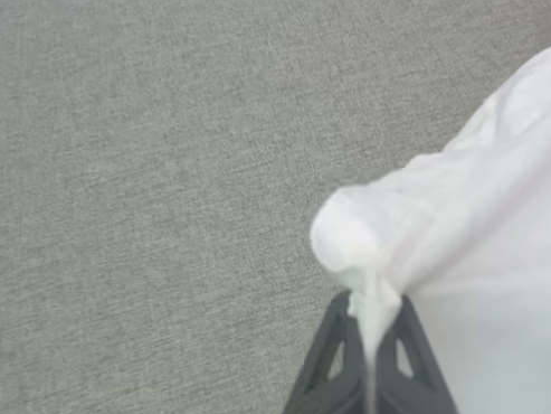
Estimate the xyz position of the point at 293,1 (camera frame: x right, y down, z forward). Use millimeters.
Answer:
(10, -99, 279)

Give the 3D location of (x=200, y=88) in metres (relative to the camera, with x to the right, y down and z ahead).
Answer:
(-0.031, -0.051, 0.255)

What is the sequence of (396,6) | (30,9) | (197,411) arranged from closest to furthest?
1. (197,411)
2. (396,6)
3. (30,9)

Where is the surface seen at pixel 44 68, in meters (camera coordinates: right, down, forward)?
(-0.104, -0.062, 0.283)

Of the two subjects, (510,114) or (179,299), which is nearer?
(510,114)

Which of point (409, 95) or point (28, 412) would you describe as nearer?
point (28, 412)

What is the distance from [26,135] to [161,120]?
0.058m

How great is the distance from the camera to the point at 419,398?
7.4cm

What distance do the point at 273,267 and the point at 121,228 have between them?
62 mm

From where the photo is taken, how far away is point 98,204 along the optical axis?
231 mm

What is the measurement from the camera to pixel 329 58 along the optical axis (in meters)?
0.252

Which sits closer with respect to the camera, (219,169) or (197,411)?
(197,411)

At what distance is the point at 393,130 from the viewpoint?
22.4 cm

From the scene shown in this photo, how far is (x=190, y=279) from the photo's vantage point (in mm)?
206

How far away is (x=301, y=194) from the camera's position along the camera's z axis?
21.6 cm

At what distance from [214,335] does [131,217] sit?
0.061m

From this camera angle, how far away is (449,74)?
23.4 centimetres

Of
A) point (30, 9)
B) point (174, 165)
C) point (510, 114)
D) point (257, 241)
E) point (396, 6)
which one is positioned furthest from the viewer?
point (30, 9)

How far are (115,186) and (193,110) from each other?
4.6cm

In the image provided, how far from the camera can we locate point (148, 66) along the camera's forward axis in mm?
270

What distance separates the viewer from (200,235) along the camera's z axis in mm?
215

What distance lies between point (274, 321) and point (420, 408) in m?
0.121

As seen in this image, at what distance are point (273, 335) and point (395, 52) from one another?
0.455ft
